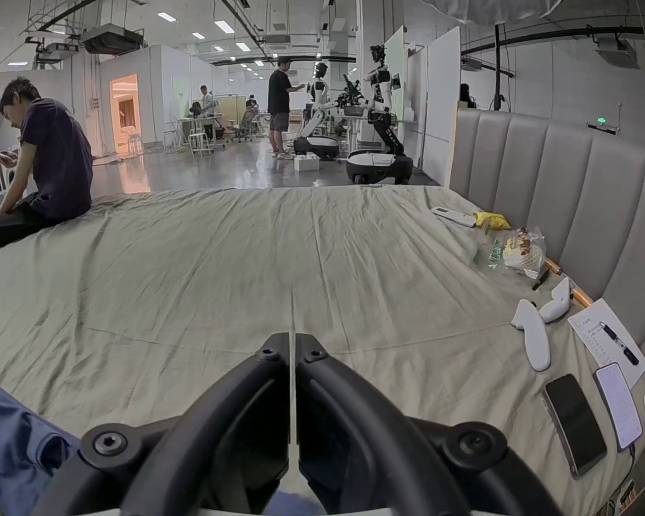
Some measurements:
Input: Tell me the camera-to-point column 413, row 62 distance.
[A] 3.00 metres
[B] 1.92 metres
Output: A
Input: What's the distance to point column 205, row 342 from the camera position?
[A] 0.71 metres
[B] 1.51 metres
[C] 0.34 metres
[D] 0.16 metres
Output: C
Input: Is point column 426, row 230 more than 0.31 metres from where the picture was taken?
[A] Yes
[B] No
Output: A
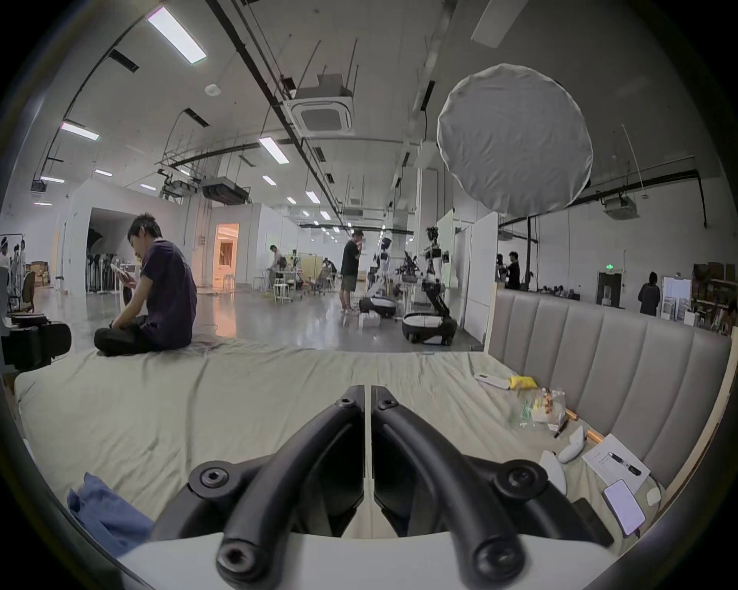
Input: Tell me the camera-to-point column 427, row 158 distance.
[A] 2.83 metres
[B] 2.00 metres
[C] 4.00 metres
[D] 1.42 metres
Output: C
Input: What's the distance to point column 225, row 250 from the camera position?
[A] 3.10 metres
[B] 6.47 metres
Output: B
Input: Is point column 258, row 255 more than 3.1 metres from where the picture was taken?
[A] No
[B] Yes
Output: B
